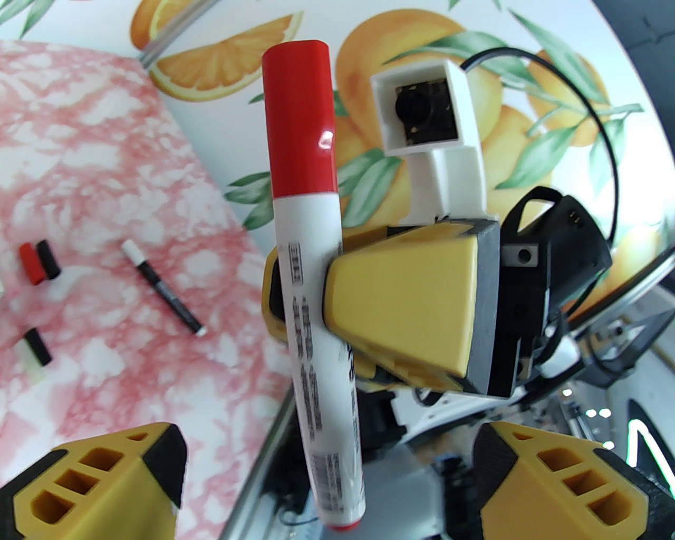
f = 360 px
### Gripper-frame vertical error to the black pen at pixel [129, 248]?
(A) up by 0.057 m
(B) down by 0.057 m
B

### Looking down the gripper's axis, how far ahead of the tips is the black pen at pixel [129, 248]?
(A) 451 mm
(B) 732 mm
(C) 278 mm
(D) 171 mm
C

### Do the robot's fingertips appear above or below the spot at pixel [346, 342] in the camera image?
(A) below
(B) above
A

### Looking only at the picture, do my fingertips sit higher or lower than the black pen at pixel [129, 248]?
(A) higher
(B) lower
B

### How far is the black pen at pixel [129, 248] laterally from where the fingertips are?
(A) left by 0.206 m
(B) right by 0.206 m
A

